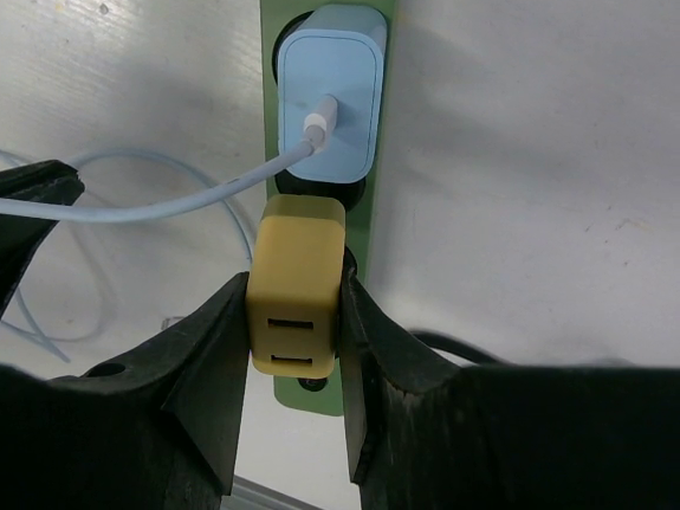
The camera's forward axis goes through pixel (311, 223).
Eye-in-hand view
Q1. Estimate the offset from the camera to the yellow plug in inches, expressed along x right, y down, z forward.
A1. (-0.2, 0.6, 5.1)

